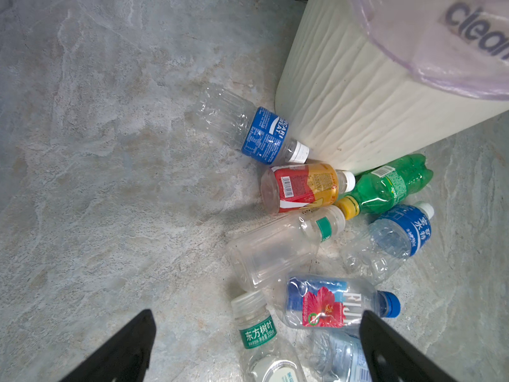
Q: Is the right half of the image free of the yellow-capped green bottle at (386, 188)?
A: no
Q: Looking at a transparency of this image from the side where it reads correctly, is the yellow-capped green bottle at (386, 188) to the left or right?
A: right
